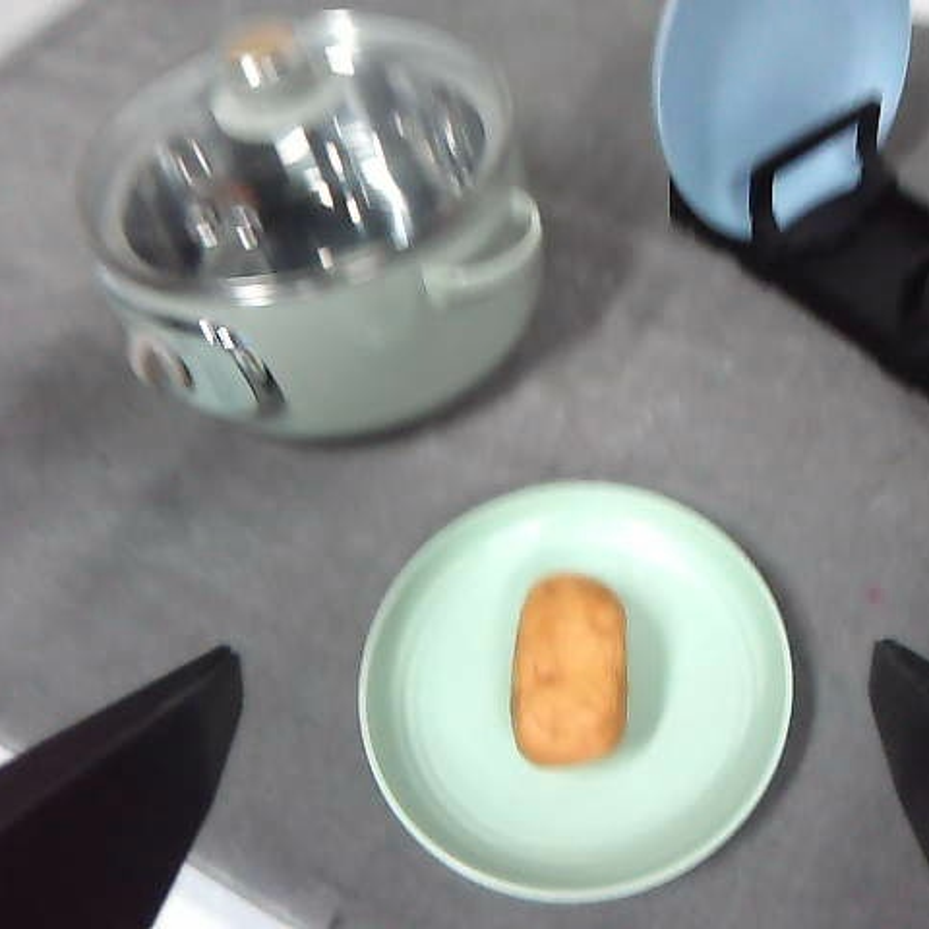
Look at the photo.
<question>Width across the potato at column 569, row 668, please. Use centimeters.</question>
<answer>Approximately 4.9 centimeters.</answer>
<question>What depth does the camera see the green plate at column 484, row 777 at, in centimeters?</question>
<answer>Approximately 40.1 centimeters.</answer>
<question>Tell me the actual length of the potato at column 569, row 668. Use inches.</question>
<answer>Approximately 3.4 inches.</answer>
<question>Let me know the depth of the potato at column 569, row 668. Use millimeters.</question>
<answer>Approximately 377 millimeters.</answer>
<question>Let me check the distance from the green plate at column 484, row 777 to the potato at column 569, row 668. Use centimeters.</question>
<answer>Approximately 7.1 centimeters.</answer>
